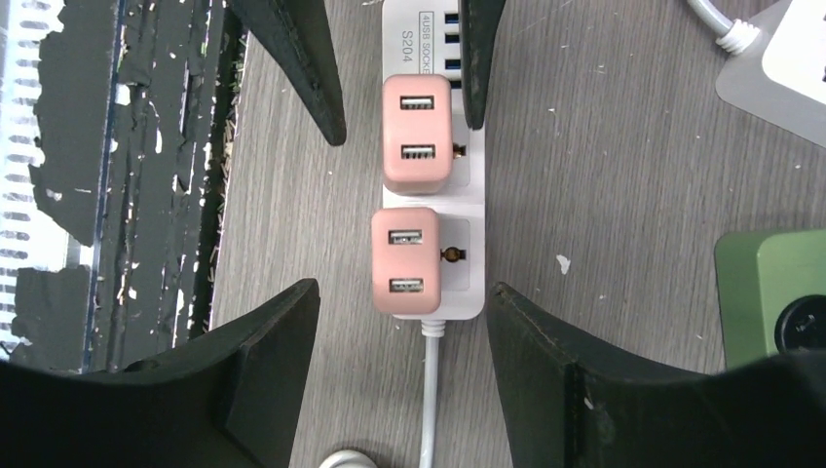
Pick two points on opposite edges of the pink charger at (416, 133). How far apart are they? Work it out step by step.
Real size ≈ 2.5 cm
Edges: (381, 135), (451, 133)
Size in pixels = √((451 - 381)² + (135 - 133)²) = 70 px
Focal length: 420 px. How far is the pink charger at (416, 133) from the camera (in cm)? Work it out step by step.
Distance from the camera = focal length · real size / size in pixels = 420 · 2.5 / 70 = 15.0 cm
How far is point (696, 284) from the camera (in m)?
0.22
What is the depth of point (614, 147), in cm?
22.4
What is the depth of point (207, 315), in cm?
24.1
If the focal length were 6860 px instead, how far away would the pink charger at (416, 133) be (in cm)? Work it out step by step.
Distance from the camera = focal length · real size / size in pixels = 6860 · 2.5 / 70 = 245.0 cm
